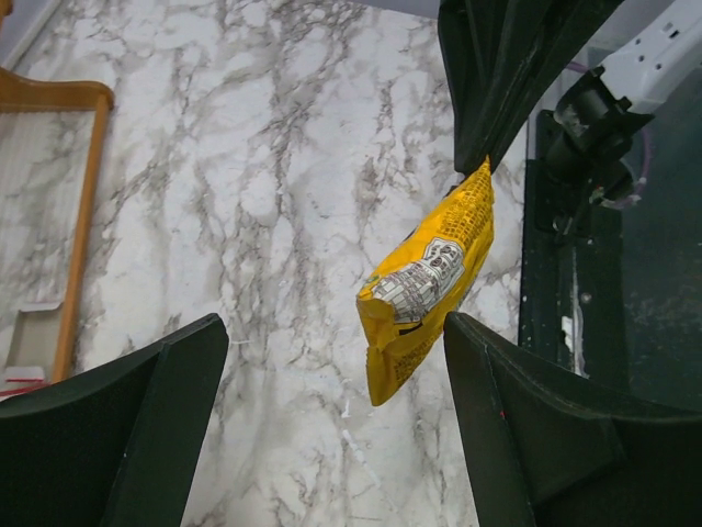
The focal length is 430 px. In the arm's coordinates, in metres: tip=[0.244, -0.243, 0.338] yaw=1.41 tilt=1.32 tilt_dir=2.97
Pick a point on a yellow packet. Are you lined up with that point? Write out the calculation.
Yellow packet: pixel (428, 287)
Spot straight below the gripper: (333, 423)
Error right in the picture: about 0.034 m
Error up in the picture: about 0.012 m
Picture right, in the arm's axes = (cos(yaw), sin(yaw)) = (cos(1.41), sin(1.41)) = (0.160, 0.987)
Picture up, in the arm's axes = (-sin(yaw), cos(yaw)) = (-0.987, 0.160)
Move = error right * picture right + error up * picture up = 0.034 * (0.160, 0.987) + 0.012 * (-0.987, 0.160) = (-0.006, 0.035) m
Goal = tip + move = (0.244, -0.243) + (-0.006, 0.035) = (0.238, -0.208) m
Length of the move = sqrt((-0.006)^2 + 0.035^2) = 0.036 m
Lined up (within 0.02 m)? 0.036 >= 0.02, so no
